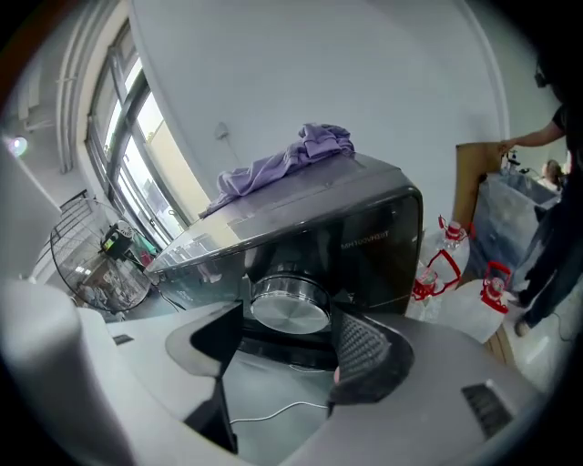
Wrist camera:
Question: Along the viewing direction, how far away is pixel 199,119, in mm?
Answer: It's 622mm away.

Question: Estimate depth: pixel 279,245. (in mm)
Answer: It's roughly 81mm from the lens.

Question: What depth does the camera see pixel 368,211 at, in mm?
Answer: Depth: 65mm.

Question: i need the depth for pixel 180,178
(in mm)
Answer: The camera is 1257mm from pixel 180,178.

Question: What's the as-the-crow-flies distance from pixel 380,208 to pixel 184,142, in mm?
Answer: About 1201mm apart.

